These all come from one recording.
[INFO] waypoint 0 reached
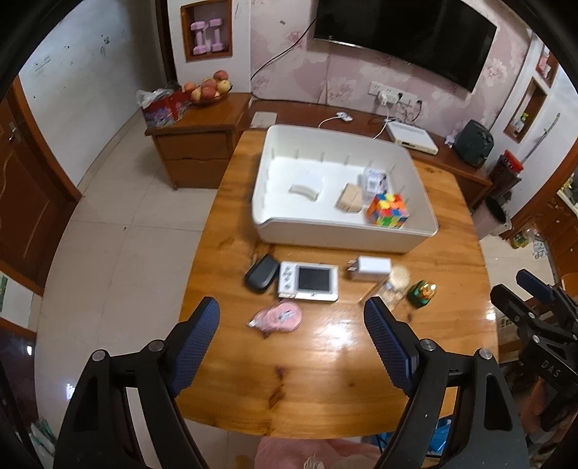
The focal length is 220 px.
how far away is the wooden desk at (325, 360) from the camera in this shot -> 28.8 centimeters.
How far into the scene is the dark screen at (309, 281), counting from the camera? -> 32.1 centimeters.
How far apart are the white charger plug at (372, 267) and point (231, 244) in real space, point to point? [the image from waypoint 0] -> 23.3 centimeters.
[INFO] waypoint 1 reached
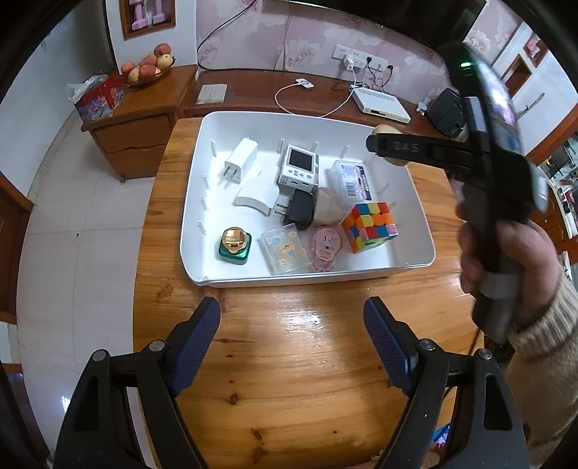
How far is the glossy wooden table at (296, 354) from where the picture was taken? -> 25.9 centimeters.
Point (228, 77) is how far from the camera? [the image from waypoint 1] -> 88.2 centimeters.
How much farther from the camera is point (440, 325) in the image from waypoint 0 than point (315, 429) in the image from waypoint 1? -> 9.7 centimeters.
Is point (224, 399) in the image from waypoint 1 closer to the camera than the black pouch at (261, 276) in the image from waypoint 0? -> Yep.
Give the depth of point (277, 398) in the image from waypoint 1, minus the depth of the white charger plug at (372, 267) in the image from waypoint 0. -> -8.5 centimeters.
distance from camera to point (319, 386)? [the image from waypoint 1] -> 24.7 centimeters.
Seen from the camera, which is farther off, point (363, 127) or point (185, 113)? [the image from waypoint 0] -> Point (363, 127).
